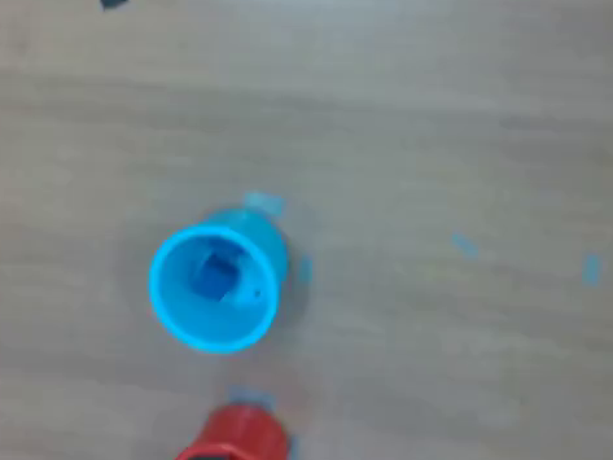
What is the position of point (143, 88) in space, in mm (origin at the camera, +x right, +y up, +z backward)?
(-128, 111, -615)

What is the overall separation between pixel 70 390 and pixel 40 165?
21.2 cm

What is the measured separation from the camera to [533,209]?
0.590 m

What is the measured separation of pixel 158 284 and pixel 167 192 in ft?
0.282

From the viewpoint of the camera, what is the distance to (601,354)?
618 mm

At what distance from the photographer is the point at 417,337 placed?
643mm

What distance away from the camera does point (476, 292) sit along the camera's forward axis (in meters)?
0.620

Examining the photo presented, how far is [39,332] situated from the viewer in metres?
0.712

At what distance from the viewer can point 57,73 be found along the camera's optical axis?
24.60 inches

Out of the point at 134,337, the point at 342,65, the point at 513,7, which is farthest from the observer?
the point at 134,337

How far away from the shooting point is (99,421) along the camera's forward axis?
2.401 feet

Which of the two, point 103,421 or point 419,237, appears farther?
point 103,421

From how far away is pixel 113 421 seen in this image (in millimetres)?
729

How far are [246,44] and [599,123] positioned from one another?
259mm

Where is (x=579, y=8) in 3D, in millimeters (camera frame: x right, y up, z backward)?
(184, 150, -537)

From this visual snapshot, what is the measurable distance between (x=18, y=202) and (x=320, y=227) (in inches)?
10.25

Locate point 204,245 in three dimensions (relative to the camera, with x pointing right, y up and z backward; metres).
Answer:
(-0.083, -0.013, -0.643)

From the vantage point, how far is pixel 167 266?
0.601m

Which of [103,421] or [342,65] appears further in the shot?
[103,421]

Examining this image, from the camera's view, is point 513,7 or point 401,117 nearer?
point 513,7

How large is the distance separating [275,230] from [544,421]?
26.3 centimetres

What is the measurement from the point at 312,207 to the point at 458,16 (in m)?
0.180

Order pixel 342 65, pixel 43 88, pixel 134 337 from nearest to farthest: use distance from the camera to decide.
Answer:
pixel 342 65 → pixel 43 88 → pixel 134 337
